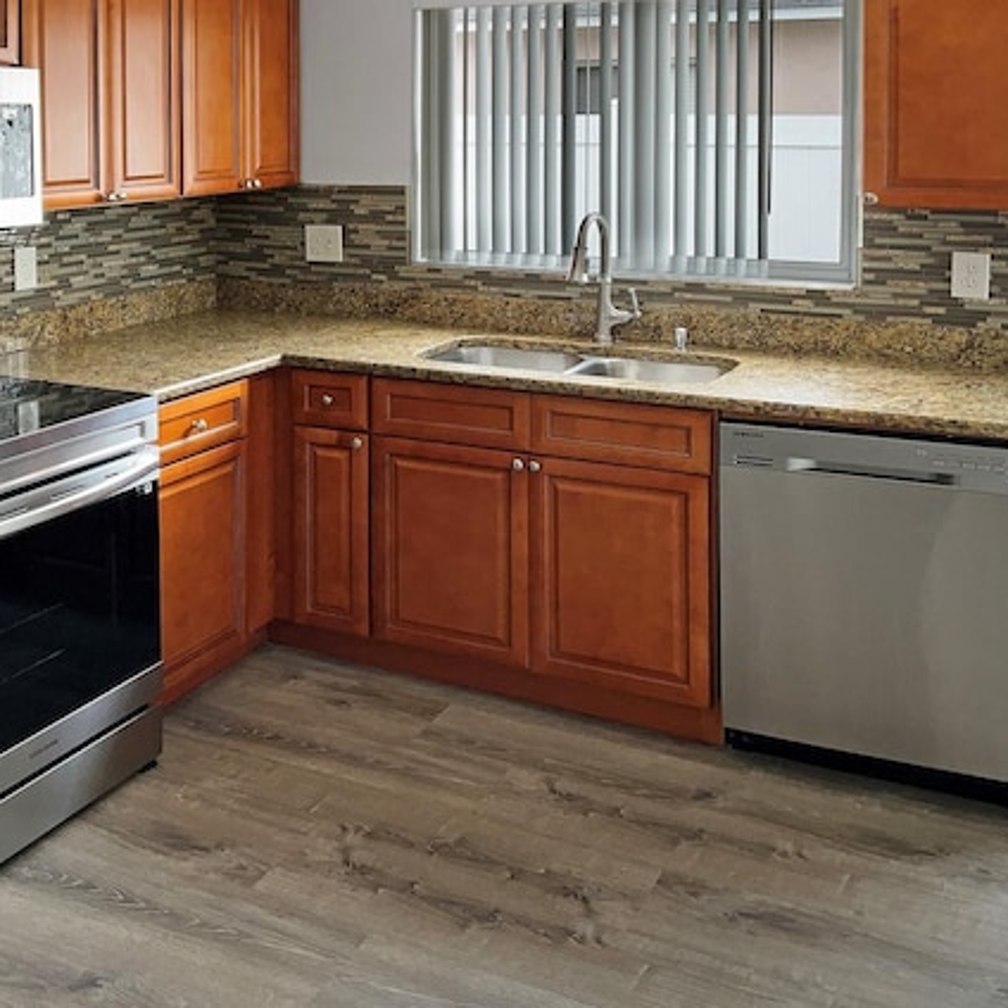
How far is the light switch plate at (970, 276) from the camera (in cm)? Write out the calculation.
Opposite edges: (970, 251), (970, 301)
Real span ≈ 12.1 cm
Apparent span = 301 - 251 = 50 px
Focal length ≈ 1520 px
Distance from the camera = focal length × real span / apparent span = 1520 × 12.1 / 50 = 367.8 cm
